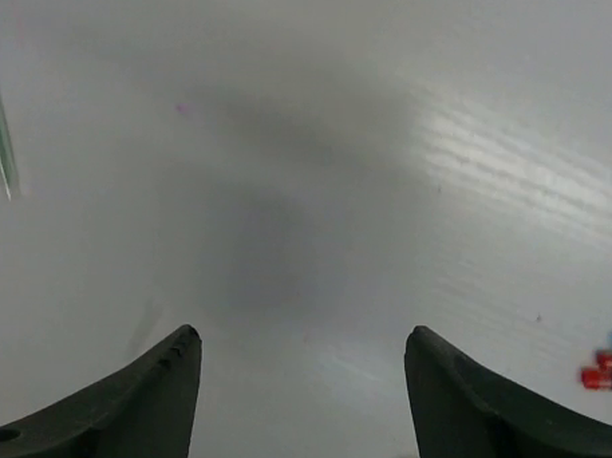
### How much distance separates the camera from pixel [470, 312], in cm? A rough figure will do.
26

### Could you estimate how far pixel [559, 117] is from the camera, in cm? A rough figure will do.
24

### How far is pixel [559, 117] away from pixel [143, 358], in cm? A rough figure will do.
21

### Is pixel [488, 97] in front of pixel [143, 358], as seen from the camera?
no

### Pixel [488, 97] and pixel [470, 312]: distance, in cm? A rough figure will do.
10

